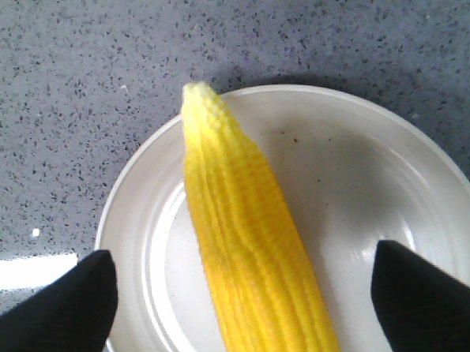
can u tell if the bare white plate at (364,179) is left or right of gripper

right

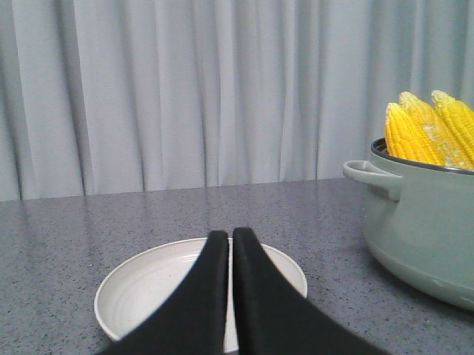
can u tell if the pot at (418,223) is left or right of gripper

right

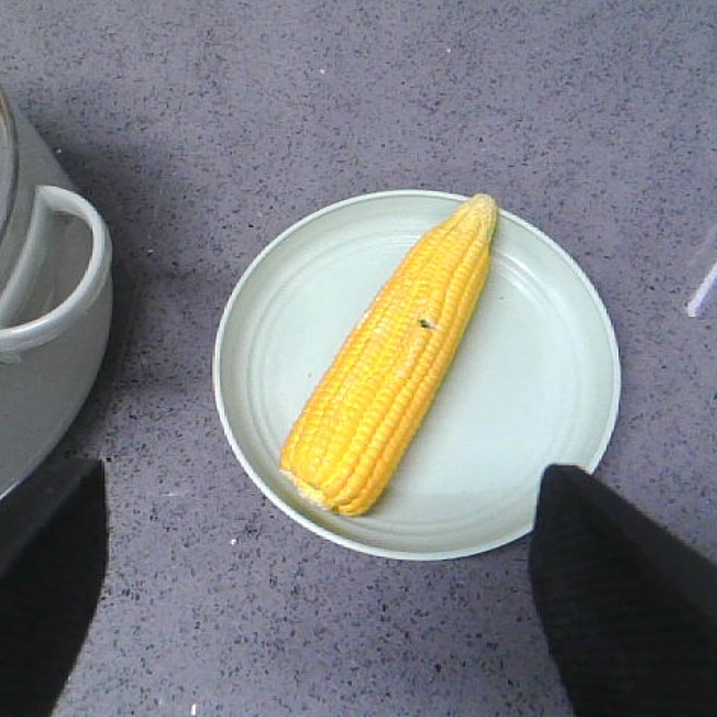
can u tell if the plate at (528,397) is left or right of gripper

right

